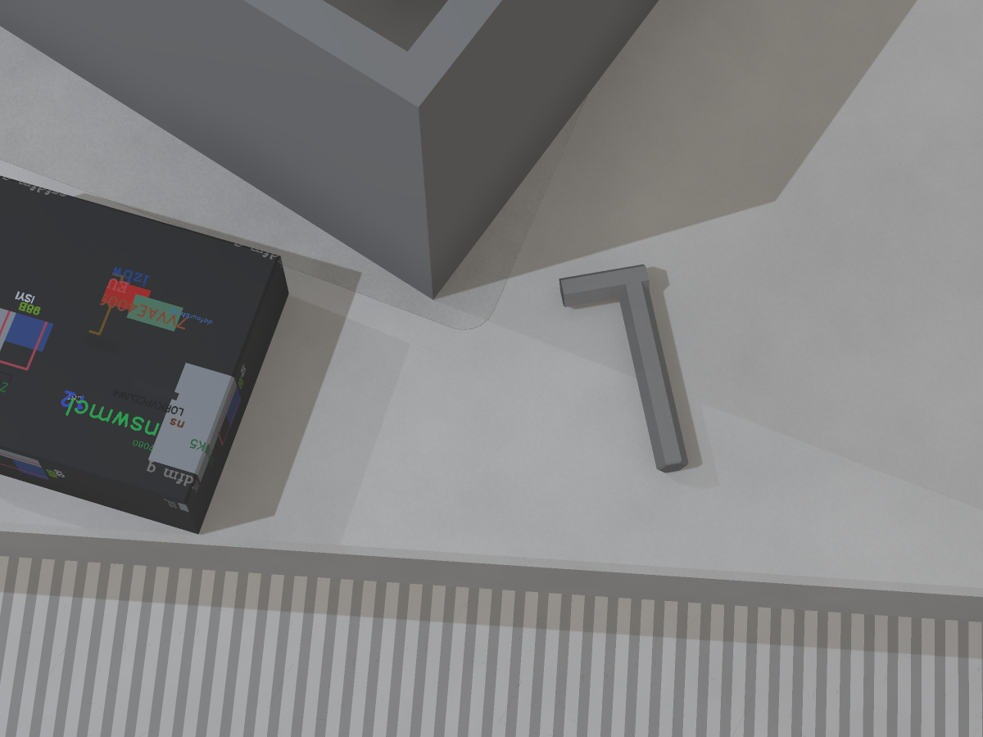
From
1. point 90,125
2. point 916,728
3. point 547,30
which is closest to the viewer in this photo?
point 547,30

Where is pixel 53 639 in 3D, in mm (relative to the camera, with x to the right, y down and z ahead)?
(-306, 190, 1604)

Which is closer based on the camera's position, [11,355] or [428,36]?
[428,36]

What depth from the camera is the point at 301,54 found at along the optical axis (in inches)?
22.66

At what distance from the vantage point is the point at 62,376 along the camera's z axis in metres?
0.63

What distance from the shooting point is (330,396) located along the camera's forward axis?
660 mm

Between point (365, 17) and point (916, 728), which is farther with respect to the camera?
point (916, 728)

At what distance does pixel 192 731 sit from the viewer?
1.58m

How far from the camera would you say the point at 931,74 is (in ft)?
2.29

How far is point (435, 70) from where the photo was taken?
0.56 m

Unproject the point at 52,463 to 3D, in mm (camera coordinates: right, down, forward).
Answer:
(-119, 26, 623)

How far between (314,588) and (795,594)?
3.256 ft

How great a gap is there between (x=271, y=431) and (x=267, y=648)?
38.02 inches

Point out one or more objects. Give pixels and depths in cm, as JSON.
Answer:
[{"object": "hex key", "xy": [641, 352], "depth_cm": 65.5}]

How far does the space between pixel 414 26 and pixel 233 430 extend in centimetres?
14.0

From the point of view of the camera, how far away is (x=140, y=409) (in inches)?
24.73

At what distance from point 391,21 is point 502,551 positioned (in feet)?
0.56

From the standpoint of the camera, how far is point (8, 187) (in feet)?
2.14
